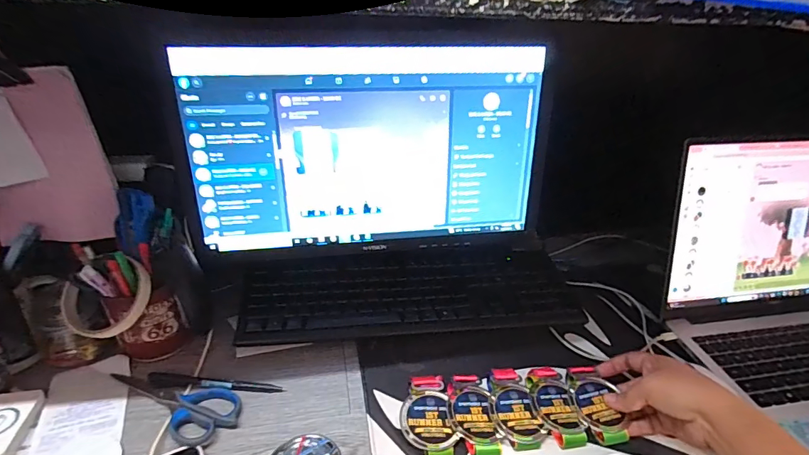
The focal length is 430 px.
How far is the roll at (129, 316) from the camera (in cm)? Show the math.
Edge pixels: (63, 319), (151, 282)
Real size: about 10.2 cm
Size in pixels = sqrt((151 - 63)^2 + (319 - 282)^2) = 95 px
Depth = focal length * real size / size in pixels = 430 * 10.2 / 95 = 46.2 cm
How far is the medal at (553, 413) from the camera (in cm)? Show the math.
Edge pixels: (537, 367), (574, 448)
Real size: about 9.5 cm
Size in pixels = sqrt((574 - 537)^2 + (448 - 367)^2) = 89 px
Depth = focal length * real size / size in pixels = 430 * 9.5 / 89 = 45.9 cm
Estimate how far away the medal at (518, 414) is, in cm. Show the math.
Edge pixels: (495, 369), (532, 450)
Real size: about 9.5 cm
Size in pixels = sqrt((532 - 495)^2 + (450 - 369)^2) = 89 px
Depth = focal length * real size / size in pixels = 430 * 9.5 / 89 = 45.9 cm
